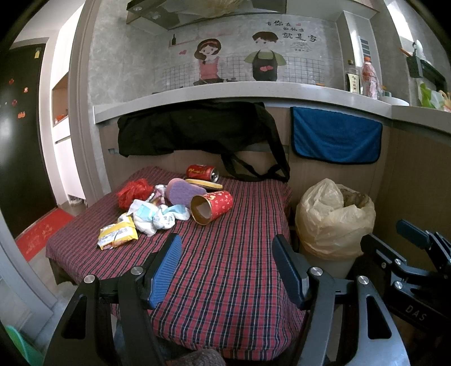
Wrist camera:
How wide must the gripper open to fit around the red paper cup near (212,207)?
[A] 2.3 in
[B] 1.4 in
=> A
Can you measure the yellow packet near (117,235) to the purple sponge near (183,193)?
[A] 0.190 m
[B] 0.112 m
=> A
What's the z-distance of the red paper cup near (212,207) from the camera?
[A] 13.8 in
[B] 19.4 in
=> A
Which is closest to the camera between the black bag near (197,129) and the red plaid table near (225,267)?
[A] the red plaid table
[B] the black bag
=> A
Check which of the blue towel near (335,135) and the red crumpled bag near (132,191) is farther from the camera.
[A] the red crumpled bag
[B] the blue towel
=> B
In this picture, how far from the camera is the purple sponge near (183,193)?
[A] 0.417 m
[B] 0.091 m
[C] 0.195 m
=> A
